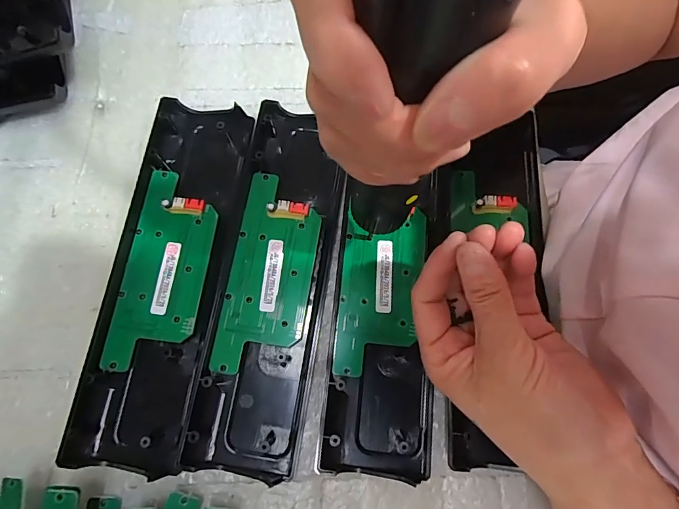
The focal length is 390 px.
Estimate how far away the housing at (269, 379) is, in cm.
26.6
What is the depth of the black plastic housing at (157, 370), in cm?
26.5
